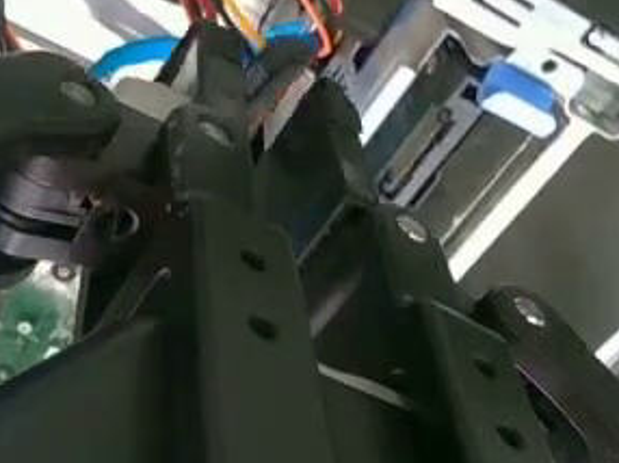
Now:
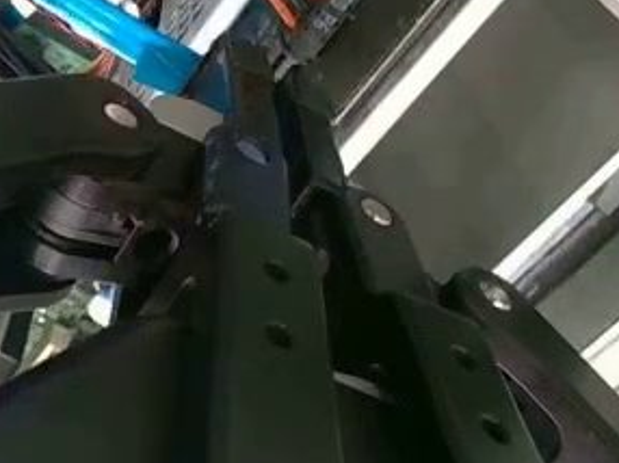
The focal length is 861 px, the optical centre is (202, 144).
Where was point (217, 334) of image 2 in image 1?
on the gripper
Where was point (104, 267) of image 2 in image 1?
on the gripper
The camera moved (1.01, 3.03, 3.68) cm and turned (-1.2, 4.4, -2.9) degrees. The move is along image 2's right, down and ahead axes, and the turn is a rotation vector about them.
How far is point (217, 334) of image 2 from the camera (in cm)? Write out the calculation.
Same point in image 1: it moves with the camera, so can't triangulate
Estimated depth ≈ 8.1 cm
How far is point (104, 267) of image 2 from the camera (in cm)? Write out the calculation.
Same point in image 1: it moves with the camera, so can't triangulate
Estimated depth ≈ 11.3 cm
